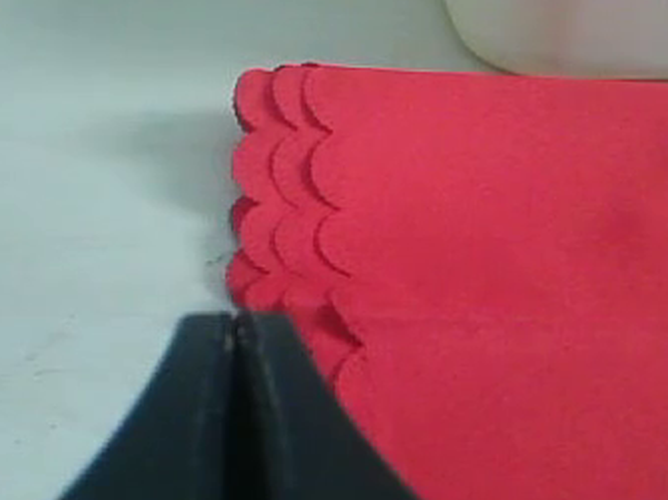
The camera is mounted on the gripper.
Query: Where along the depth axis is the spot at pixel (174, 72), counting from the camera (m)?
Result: Around 0.476m.
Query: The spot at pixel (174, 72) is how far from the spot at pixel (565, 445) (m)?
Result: Around 0.259m.
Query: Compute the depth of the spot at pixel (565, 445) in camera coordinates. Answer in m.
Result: Around 0.323m.
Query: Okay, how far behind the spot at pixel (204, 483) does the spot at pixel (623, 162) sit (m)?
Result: Around 0.344m.
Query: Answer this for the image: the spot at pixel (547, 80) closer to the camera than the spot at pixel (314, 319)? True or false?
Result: False.
